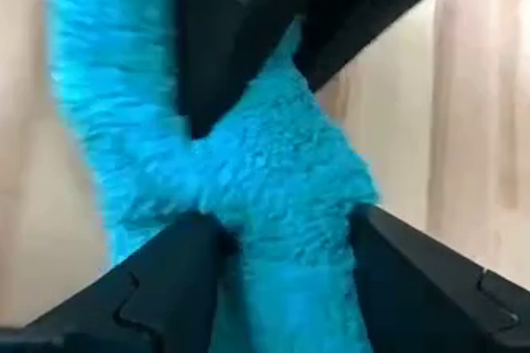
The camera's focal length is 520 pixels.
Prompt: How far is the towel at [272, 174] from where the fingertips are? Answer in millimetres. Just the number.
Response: 14

